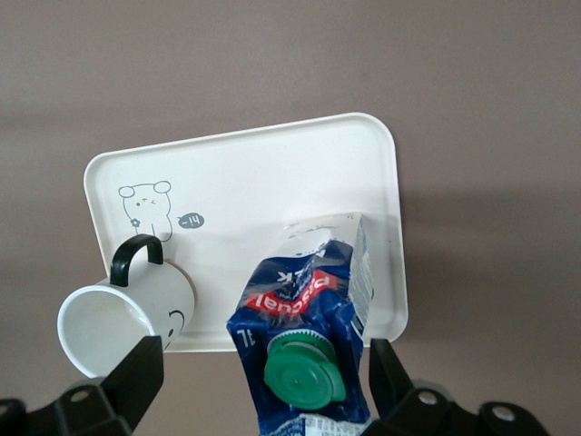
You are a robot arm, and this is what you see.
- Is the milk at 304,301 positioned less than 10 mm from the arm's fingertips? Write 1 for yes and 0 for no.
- 0
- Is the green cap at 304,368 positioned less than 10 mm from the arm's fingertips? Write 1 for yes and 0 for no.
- 0
